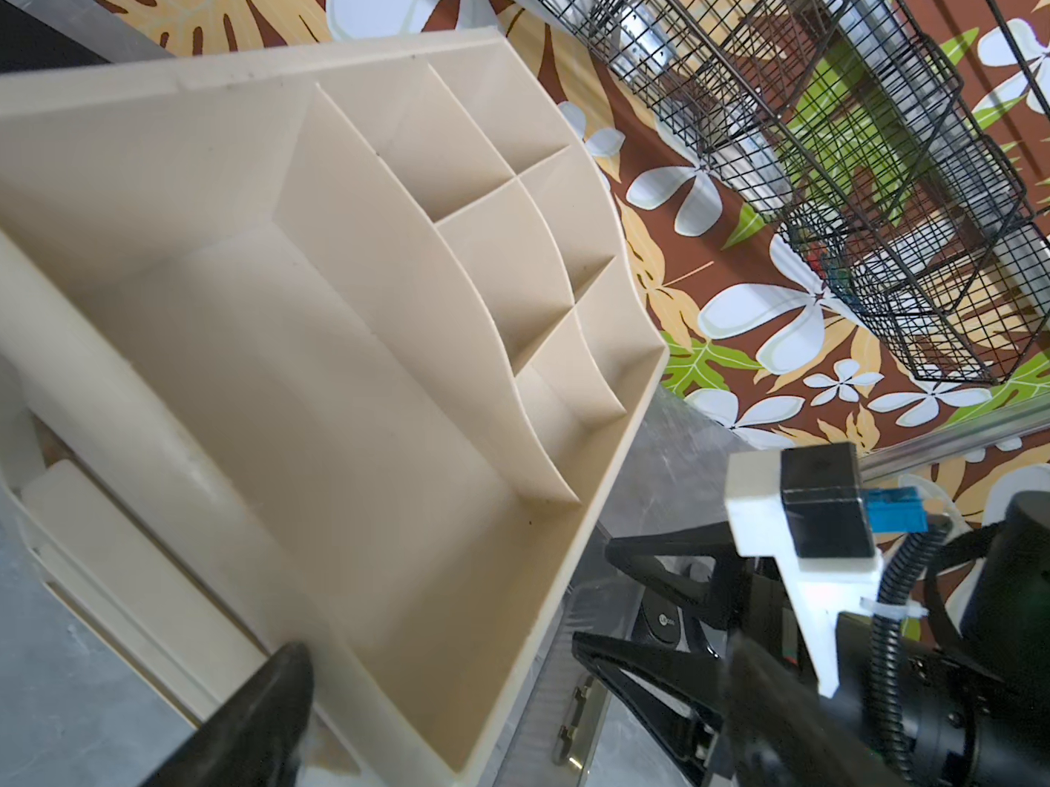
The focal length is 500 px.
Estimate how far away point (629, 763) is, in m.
0.437
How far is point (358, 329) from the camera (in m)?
0.196
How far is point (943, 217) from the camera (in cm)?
50.1
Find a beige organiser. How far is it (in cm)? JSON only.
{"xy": [289, 343], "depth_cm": 17.9}
